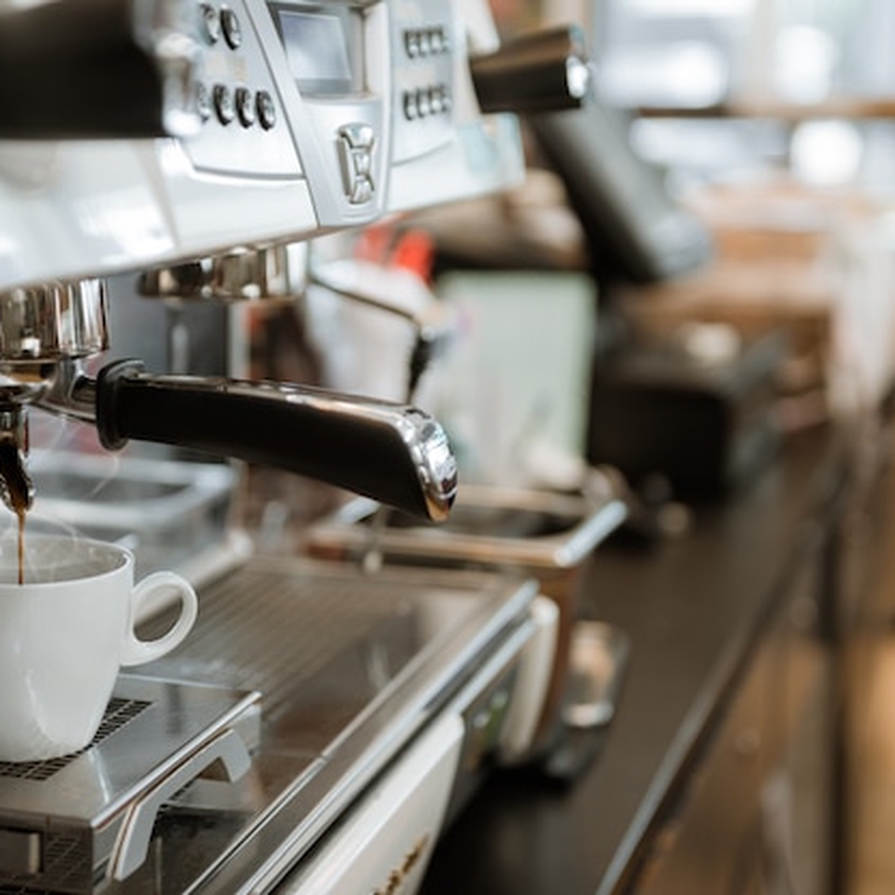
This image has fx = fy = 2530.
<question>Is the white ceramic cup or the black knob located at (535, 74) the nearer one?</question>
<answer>The white ceramic cup</answer>
